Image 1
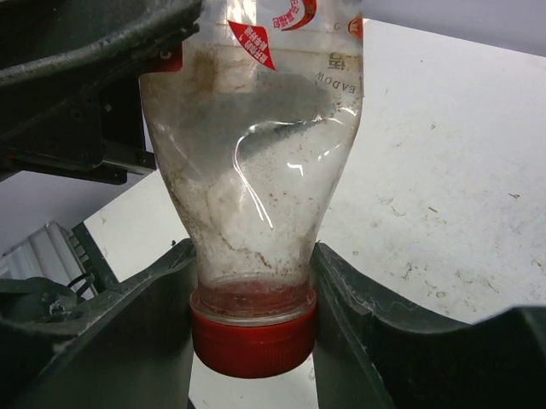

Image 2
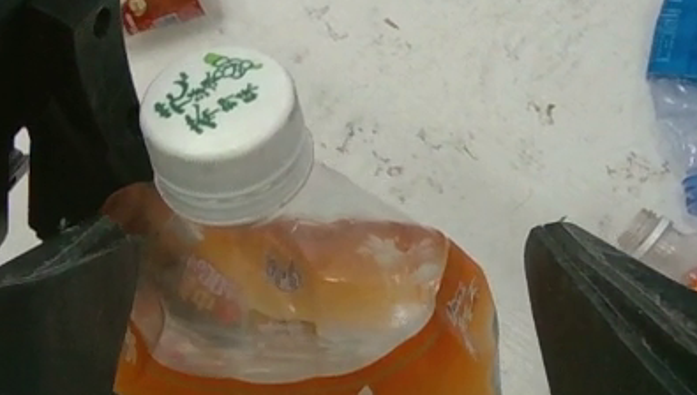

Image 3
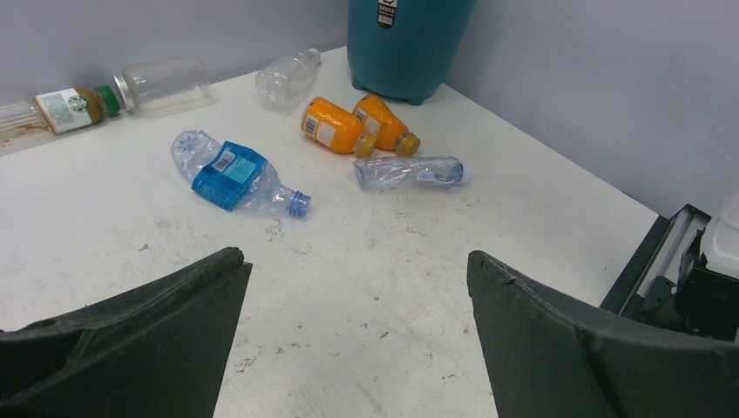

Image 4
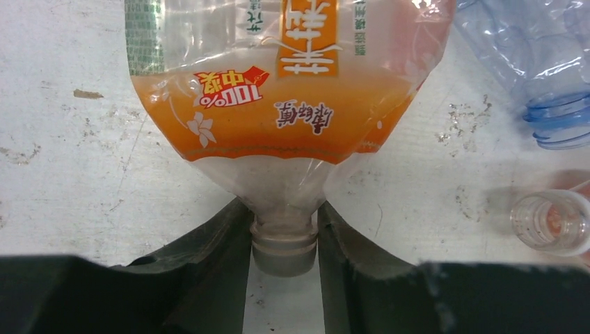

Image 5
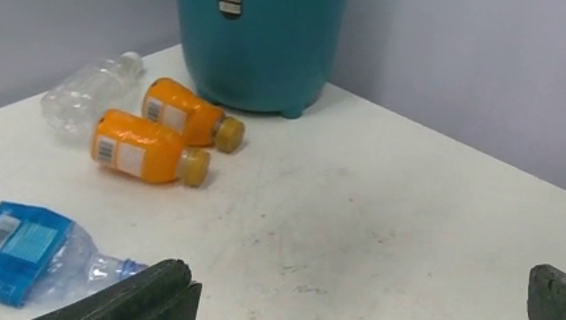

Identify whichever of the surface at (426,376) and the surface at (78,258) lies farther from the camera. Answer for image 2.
the surface at (426,376)
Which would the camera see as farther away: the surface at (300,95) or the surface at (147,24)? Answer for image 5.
the surface at (147,24)
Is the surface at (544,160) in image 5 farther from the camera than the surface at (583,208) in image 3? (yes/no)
yes
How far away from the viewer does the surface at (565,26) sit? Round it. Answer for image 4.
5 inches
